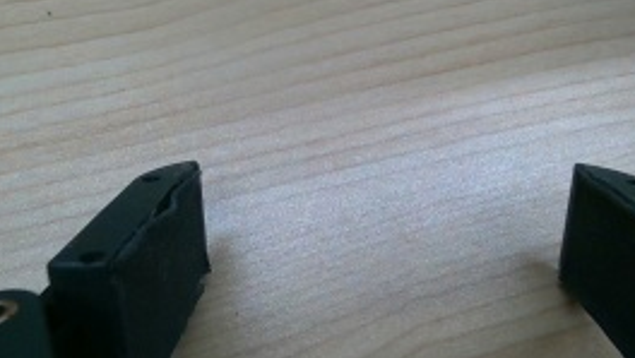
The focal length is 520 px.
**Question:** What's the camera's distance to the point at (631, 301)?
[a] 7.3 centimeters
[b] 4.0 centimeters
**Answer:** a

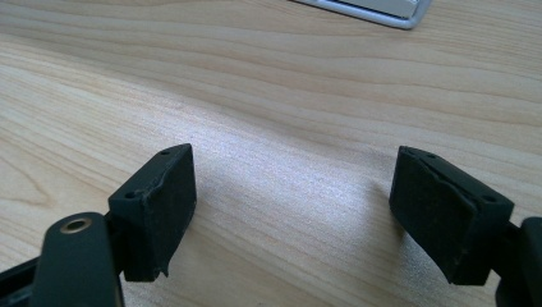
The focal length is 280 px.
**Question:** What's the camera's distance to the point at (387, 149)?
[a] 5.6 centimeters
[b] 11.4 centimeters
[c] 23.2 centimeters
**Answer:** b

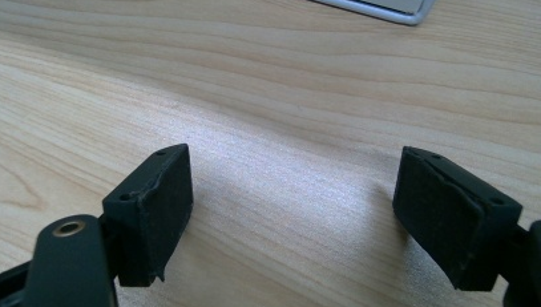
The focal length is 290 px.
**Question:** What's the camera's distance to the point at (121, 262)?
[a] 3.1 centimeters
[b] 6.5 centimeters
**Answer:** b

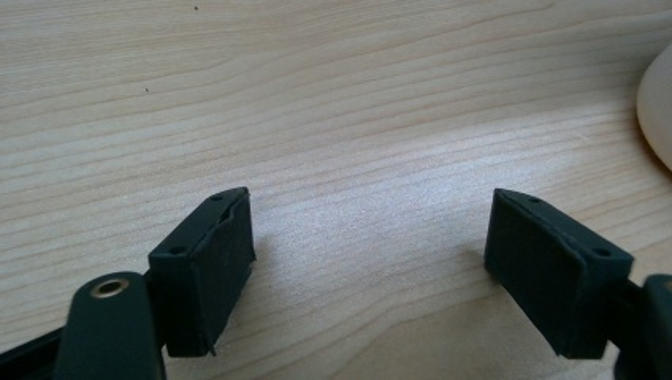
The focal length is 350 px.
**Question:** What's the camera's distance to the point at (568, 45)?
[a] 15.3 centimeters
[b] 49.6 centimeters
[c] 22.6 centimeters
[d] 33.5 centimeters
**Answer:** a

